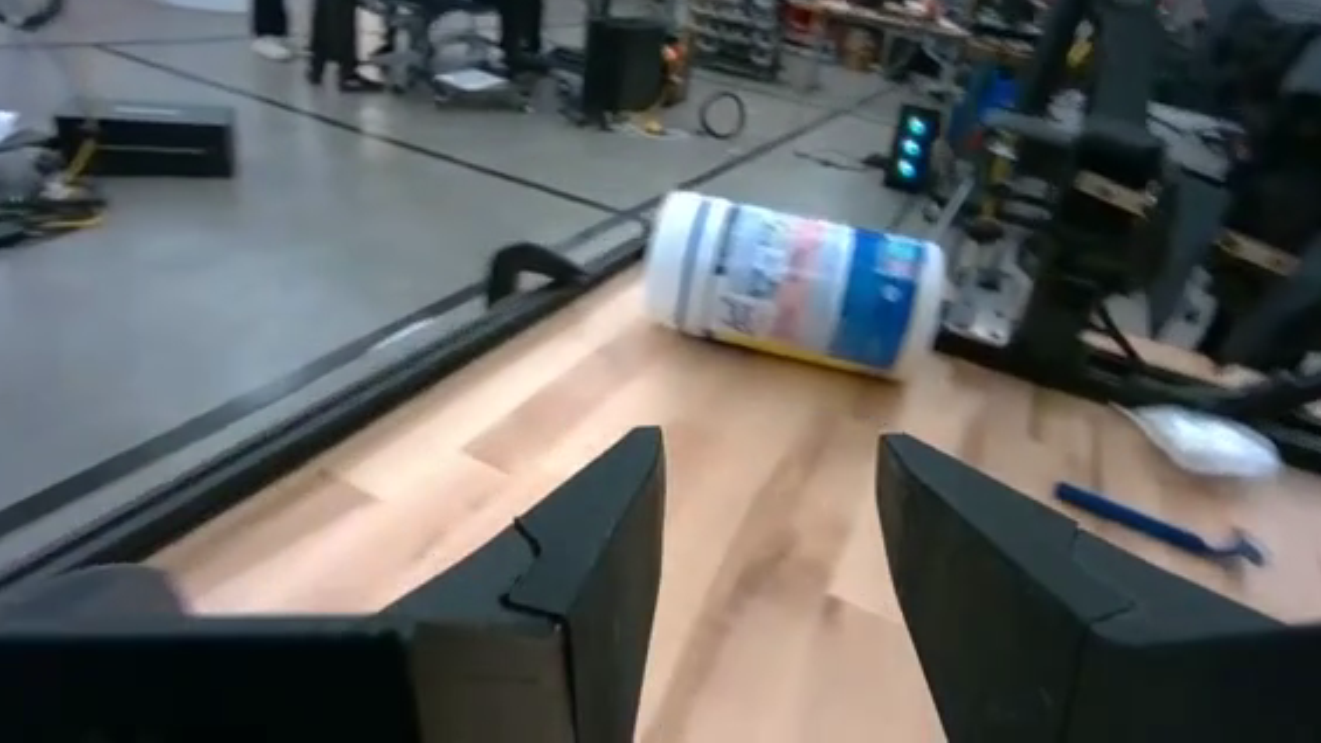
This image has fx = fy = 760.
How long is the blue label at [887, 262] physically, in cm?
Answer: 9.4 centimetres
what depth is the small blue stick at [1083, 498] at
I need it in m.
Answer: 0.479 metres
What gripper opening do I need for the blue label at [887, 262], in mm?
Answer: 47 millimetres
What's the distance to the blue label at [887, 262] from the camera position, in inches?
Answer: 21.1 inches
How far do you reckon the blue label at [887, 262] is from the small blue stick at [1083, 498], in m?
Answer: 0.200 metres
